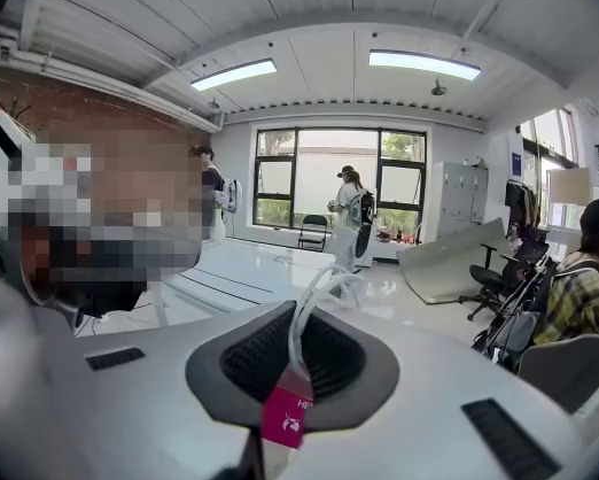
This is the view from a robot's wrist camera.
Relative to the camera, point <219, 146> is deeper than point <310, 123> by 0.48 m.
Of point <402, 152> and point <293, 68>, the camera is farther from point <402, 152>.
In camera coordinates, point <225, 115> has a depth of 3.08 m.
Point <225, 115> and point <219, 146> are 0.72 m apart.
In camera coordinates, point <293, 184> has a depth of 3.45 m.
The depth of point <348, 154> is 3.08 m.
